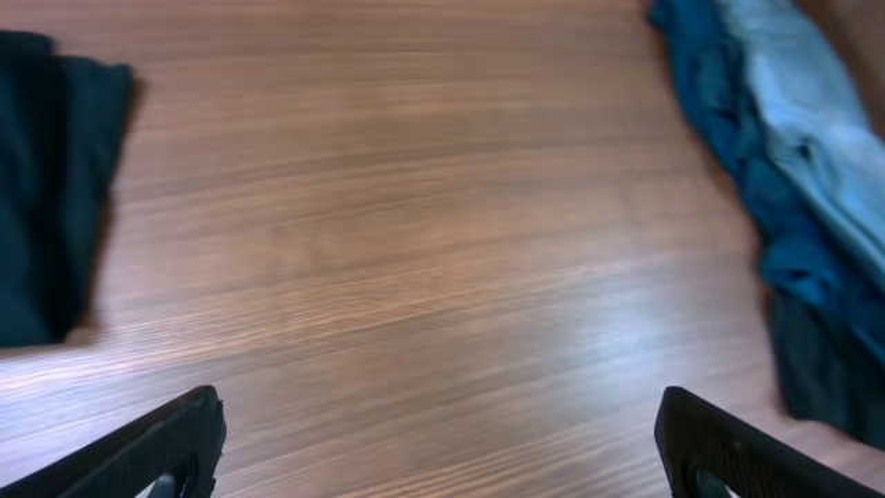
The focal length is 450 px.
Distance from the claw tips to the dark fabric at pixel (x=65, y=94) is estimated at 44cm.
